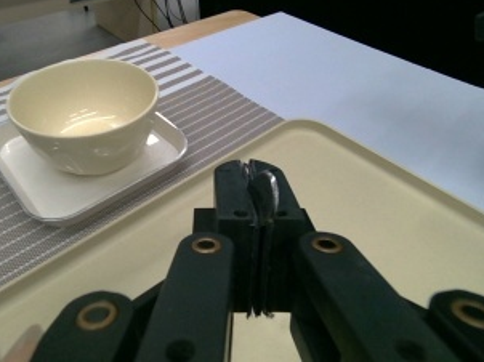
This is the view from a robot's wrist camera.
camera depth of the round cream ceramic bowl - 33.3 centimeters
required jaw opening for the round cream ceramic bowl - 10.9 centimeters
